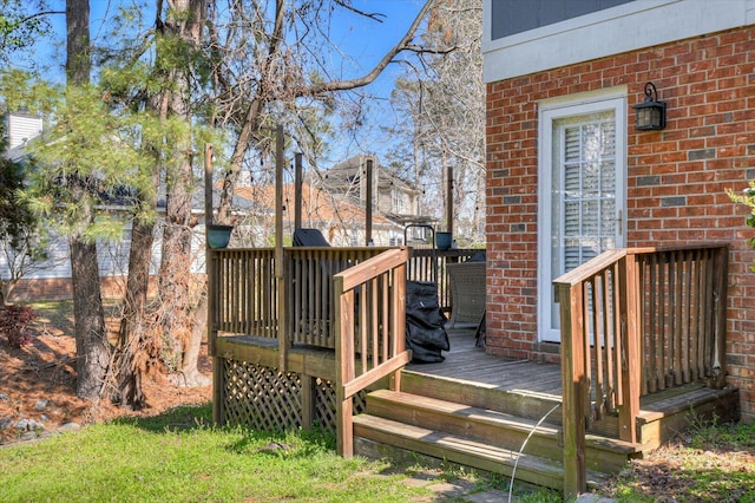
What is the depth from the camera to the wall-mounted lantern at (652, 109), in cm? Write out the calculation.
Edge pixels: (649, 81), (650, 130)
Actual span parallel to the image plane ≈ 36.2 cm
Span in pixels = √((650 - 649)² + (130 - 81)²) = 49 px
Focal length ≈ 700 px
Distance from the camera = focal length · actual span / span in pixels = 700 · 36.2 / 49 = 517.1 cm
